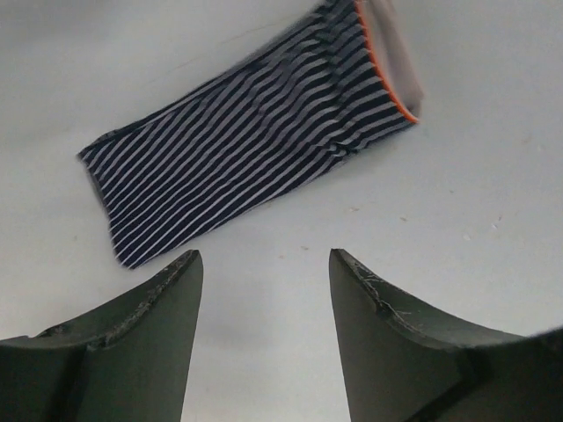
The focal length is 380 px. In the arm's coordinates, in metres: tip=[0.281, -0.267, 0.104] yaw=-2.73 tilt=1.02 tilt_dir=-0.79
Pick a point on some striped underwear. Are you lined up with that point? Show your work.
Striped underwear: at (321, 94)
Going straight down, the gripper lands at: (343, 248)
Gap right in the image ~ -0.003 m
Gap up in the image ~ 0.089 m
Image right, in the arm's axes = (cos(yaw), sin(yaw)) = (cos(-2.73), sin(-2.73)) = (-0.916, -0.400)
Image up, in the arm's axes = (-sin(yaw), cos(yaw)) = (0.400, -0.916)
Move = gap right * image right + gap up * image up = -0.003 * (-0.916, -0.400) + 0.089 * (0.400, -0.916) = (0.038, -0.080) m
Goal = tip + move = (0.281, -0.267) + (0.038, -0.080) = (0.319, -0.347) m
Length of the move = sqrt(0.038**2 + (-0.080)**2) = 0.089 m
Lined up (within 0.02 m)? 0.089 >= 0.02, so no
